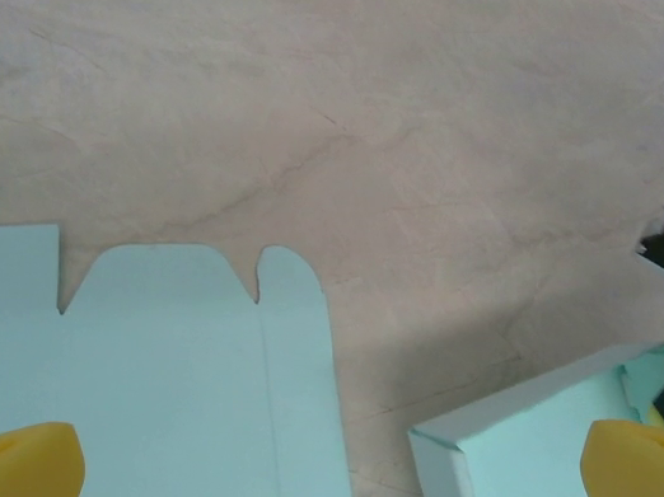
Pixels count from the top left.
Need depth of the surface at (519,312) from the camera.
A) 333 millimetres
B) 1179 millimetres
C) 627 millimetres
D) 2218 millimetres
A
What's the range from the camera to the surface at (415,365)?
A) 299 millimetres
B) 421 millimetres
A
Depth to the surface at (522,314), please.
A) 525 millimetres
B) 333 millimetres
B
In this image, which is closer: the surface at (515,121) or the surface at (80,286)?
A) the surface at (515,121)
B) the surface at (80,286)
B
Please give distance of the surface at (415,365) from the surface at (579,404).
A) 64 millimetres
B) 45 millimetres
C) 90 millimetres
C
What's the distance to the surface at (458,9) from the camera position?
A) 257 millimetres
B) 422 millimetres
B
